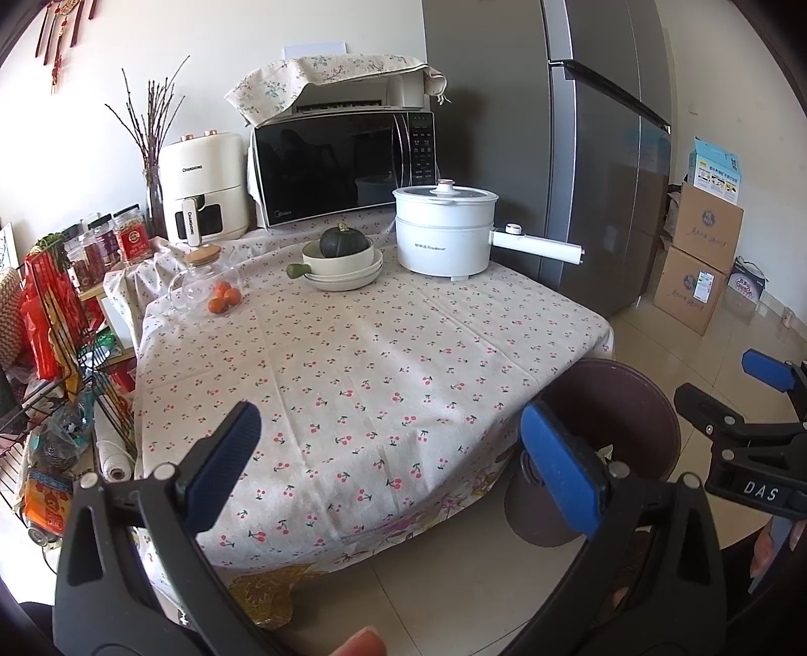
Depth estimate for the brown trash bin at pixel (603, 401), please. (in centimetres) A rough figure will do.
45 centimetres
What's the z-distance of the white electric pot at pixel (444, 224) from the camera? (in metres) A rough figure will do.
0.58 metres
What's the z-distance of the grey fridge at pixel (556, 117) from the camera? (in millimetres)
521 millimetres
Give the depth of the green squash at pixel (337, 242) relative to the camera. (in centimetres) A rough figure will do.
60 centimetres
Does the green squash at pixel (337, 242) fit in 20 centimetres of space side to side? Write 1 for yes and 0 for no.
1
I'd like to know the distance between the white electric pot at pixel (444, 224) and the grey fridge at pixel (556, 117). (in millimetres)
388 millimetres
